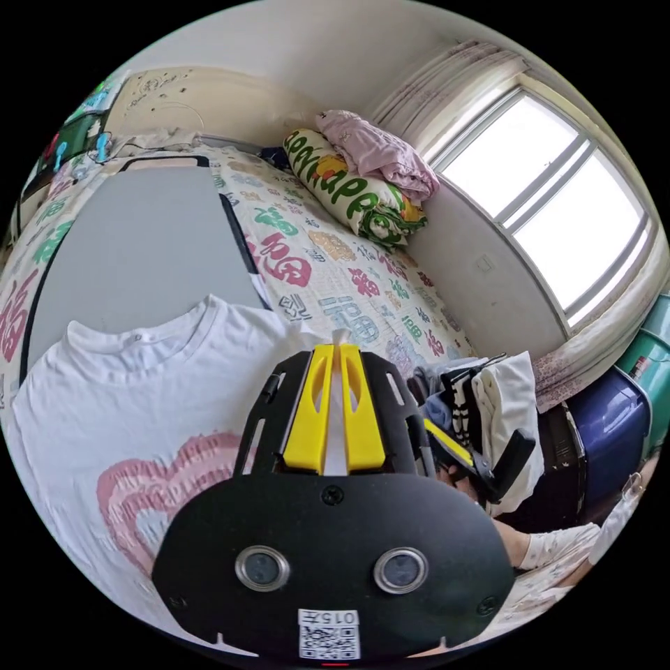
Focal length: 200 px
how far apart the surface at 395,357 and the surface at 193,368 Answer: roughly 624 millimetres
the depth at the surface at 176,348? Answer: roughly 300 millimetres
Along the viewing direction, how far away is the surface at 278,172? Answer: roughly 1291 millimetres
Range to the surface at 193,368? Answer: roughly 304 millimetres
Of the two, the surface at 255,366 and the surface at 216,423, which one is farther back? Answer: the surface at 255,366
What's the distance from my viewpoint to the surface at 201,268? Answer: roughly 419 millimetres
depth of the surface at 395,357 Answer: roughly 705 millimetres
